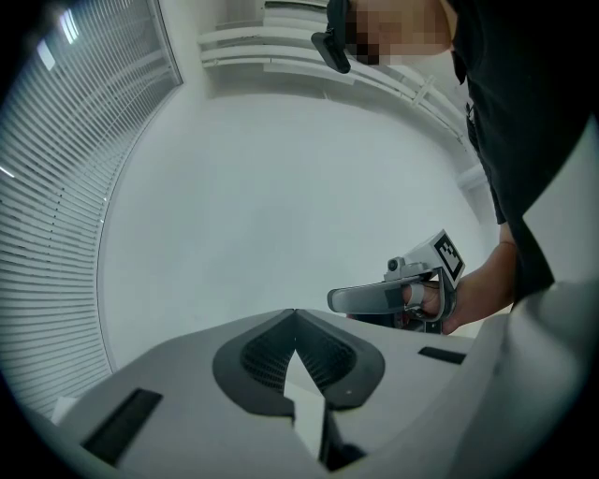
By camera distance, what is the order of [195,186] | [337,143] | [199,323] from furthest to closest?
[337,143] > [195,186] > [199,323]

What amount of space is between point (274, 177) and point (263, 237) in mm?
354

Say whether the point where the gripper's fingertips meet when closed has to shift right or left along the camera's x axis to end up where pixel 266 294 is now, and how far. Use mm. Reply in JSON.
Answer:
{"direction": "left", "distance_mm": 162}

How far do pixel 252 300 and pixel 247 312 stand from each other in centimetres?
6.5

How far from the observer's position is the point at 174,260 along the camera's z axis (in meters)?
0.576

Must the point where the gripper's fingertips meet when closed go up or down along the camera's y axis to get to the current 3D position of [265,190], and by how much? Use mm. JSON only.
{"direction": "up", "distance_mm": 317}

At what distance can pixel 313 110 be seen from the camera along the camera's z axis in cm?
94.9

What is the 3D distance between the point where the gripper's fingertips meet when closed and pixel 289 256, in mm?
578

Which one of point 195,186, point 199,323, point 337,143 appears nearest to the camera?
point 199,323

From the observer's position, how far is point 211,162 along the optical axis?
2.369ft

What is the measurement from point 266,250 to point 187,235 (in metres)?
0.423

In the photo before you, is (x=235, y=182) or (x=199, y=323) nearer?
(x=199, y=323)

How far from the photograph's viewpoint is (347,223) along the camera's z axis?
0.772m

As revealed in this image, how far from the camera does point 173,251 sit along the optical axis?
1.909ft

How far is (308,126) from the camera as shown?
89.3 centimetres

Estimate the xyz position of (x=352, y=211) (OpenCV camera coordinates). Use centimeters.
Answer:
(31.4, -15.8, 79.3)

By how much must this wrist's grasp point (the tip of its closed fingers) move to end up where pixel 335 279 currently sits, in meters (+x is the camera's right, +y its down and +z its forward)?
(0.178, 0.155, 0.582)

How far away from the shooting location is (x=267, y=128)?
83.6cm

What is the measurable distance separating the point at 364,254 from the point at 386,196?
1.495 feet

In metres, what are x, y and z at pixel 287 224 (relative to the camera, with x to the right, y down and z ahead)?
(-0.057, -0.075, 0.716)

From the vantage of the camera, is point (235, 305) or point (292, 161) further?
point (292, 161)

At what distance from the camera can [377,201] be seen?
0.842 metres

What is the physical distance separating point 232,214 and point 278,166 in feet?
1.268

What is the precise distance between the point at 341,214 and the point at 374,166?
1.729 ft

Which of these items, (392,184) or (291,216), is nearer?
(291,216)

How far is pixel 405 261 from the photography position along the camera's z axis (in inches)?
7.40

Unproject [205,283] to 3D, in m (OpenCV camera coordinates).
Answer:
(-0.453, 0.220, 0.594)
